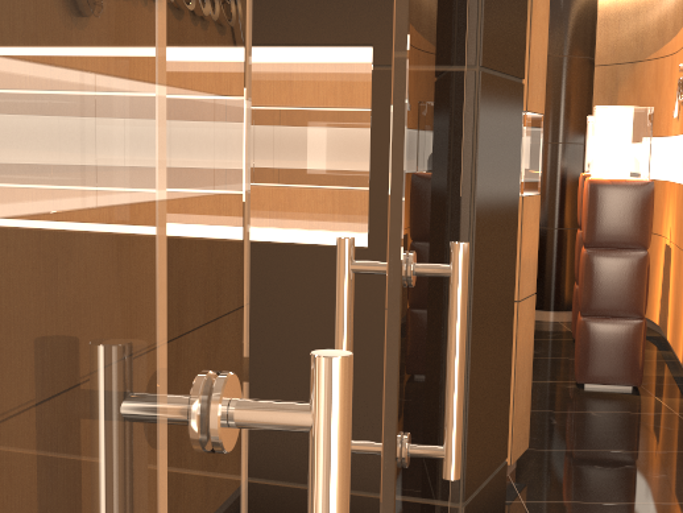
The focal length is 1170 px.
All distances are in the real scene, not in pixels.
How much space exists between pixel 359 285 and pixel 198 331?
1.77m

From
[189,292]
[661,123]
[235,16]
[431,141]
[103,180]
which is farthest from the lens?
[661,123]

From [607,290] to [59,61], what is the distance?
7972mm

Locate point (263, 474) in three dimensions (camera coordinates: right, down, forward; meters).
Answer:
(-0.17, 0.47, 2.51)

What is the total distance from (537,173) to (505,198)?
11.4 feet

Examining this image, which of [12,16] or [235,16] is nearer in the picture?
[12,16]

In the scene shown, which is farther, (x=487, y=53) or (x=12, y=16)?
(x=487, y=53)

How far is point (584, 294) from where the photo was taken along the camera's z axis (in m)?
8.21

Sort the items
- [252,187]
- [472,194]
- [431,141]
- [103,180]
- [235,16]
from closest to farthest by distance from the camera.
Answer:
[103,180], [235,16], [431,141], [472,194], [252,187]

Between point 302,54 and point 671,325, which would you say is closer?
point 302,54

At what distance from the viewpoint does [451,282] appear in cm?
151

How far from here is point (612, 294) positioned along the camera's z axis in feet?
26.8

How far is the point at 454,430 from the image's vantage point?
153 cm

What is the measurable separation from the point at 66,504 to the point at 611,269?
7.95 m

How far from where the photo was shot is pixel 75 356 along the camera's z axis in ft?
1.55

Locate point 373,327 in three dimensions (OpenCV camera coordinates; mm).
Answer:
(67, 147, 2397)

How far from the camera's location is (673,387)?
27.6 feet

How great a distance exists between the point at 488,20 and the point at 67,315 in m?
1.95

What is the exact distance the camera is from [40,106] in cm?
44

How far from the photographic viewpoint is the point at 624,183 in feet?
26.6

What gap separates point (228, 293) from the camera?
27.1 inches

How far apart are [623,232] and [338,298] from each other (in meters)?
6.87

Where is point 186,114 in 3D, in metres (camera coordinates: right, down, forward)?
(-0.08, -0.07, 0.60)
